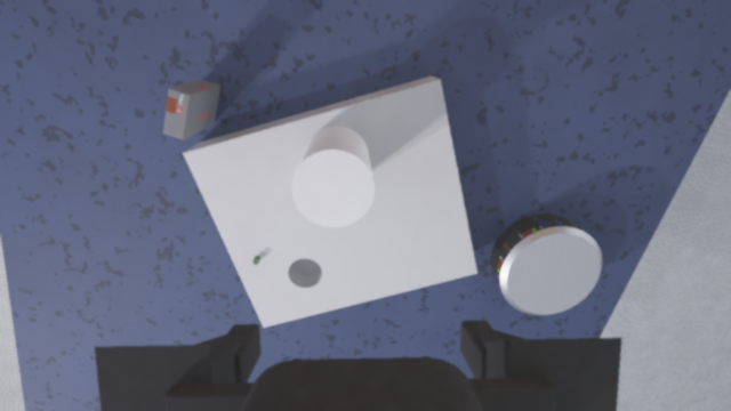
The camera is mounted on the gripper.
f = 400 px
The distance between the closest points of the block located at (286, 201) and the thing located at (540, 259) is 0.019 m.
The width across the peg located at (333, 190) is 0.046 m.
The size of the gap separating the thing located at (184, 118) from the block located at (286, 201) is 0.011 m.
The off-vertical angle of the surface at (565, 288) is 90°.
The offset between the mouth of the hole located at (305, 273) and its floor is 0.019 m.
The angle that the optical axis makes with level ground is 68°.
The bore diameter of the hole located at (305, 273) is 0.027 m.
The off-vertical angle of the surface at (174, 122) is 90°.
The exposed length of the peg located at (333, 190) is 0.069 m.
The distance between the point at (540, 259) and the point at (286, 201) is 0.206 m.
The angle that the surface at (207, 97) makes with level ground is 90°.
